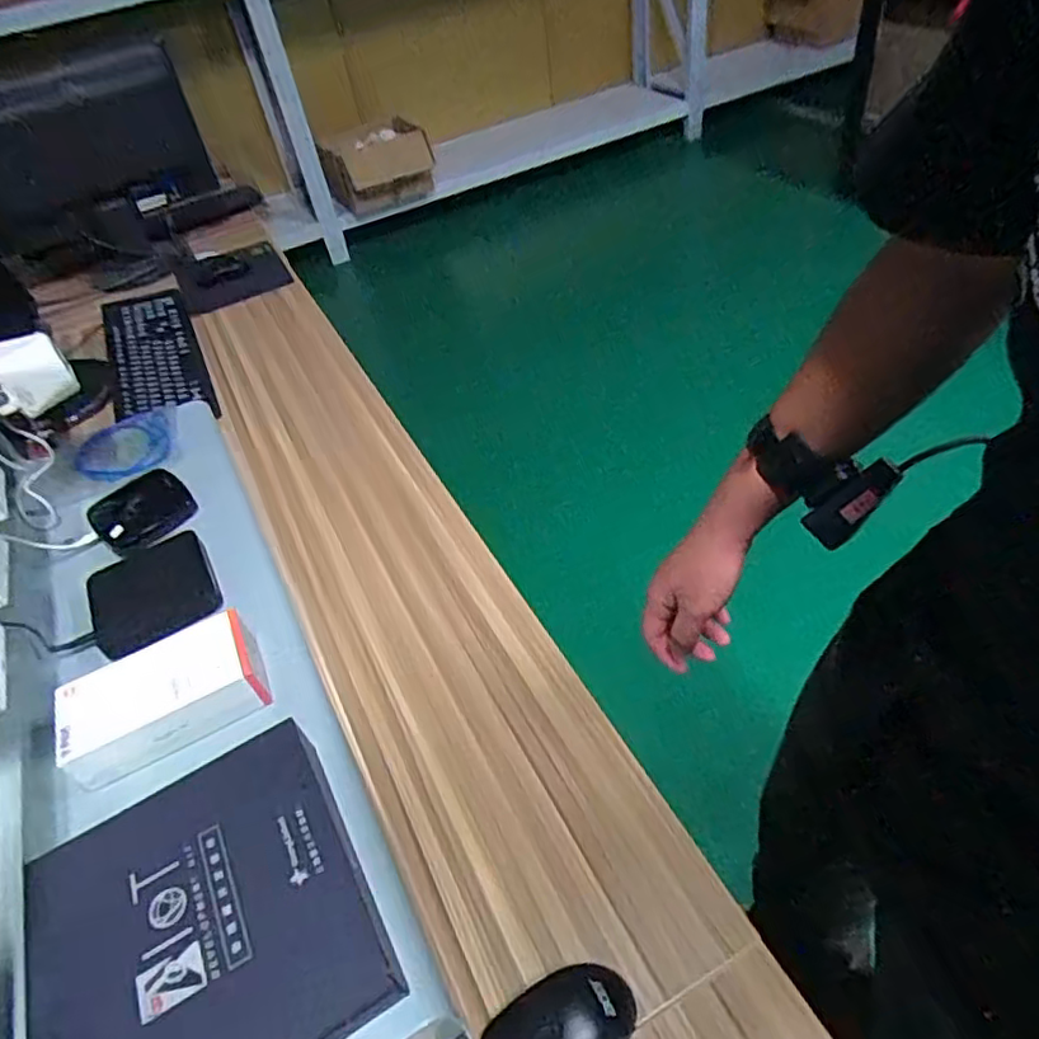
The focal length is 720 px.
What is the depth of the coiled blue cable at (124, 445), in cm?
91.6
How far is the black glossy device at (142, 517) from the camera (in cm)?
81.1
